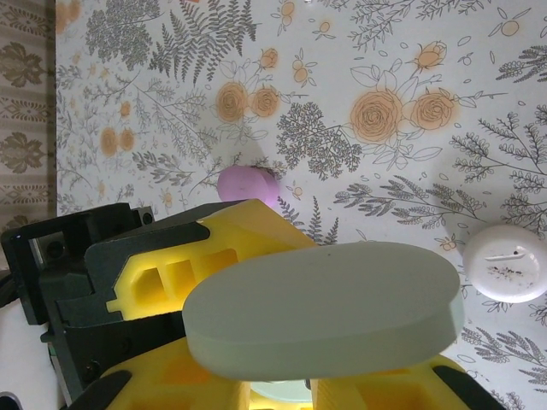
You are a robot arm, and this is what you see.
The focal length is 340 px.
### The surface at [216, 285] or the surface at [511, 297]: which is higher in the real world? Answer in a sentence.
Of the surface at [216, 285] and the surface at [511, 297], the surface at [216, 285] is higher.

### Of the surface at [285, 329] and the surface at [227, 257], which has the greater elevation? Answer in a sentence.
The one that's higher is the surface at [285, 329].

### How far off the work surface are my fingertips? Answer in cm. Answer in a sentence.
The tool tip's height over the work surface is 19.2 cm.

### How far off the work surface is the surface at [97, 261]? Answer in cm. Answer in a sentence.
Relative to the work surface, the height of the surface at [97, 261] is 20.6 cm.

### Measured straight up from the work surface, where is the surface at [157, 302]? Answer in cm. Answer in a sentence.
Relative to the work surface, the height of the surface at [157, 302] is 19.7 cm.

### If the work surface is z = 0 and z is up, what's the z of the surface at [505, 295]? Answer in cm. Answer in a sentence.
The surface at [505, 295] is 1.9 cm above the work surface.

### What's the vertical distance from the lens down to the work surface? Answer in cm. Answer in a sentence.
The lens's height over the work surface is 26.8 cm.

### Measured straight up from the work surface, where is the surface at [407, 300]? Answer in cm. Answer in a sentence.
The surface at [407, 300] is 20.1 cm above the work surface.

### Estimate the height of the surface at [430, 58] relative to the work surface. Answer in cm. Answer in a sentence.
The surface at [430, 58] is 0.0 cm above the work surface.

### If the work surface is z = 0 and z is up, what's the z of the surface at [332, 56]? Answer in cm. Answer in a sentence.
Measured up from the work surface, the surface at [332, 56] is at 0.0 cm.

